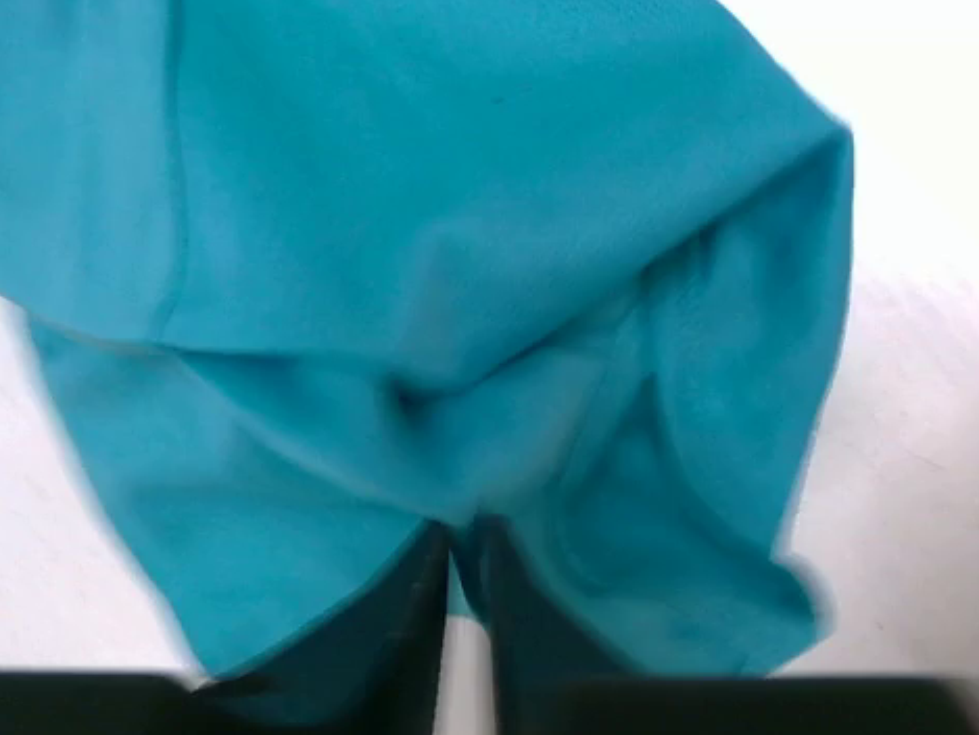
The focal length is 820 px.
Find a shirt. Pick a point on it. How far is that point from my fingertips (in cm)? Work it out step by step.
Where the fingertips would meet: at (464, 533), depth ≈ 14.9 cm
Shirt: at (416, 201), depth ≈ 21.6 cm
Ahead = object depth − fingertip depth = 21.6 − 14.9 = 6.7 cm
Right of the fingertips ≈ -1.6 cm
Down from the fingertips ≈ -8.0 cm
Straight-line distance = √(ahead² + right² + down²) = √(6.7² + (-1.6)² + (-8.0)²) = 10.6 cm
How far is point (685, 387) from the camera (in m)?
0.21
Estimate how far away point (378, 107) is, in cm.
21.6
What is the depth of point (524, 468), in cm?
21.6
